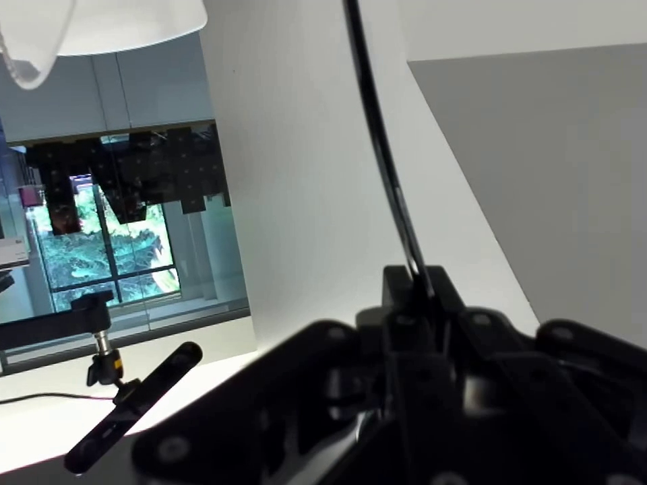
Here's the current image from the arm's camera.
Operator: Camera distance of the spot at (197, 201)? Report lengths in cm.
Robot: 386.5 centimetres.
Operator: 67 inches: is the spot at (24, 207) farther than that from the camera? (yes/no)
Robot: Yes.
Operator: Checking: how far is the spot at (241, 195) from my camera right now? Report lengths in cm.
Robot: 173.9 centimetres.
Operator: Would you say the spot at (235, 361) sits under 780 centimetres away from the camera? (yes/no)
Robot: Yes.
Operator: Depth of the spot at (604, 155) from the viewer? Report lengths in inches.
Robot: 22.1 inches.
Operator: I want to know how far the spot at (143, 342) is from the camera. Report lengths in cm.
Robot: 357.5 centimetres.
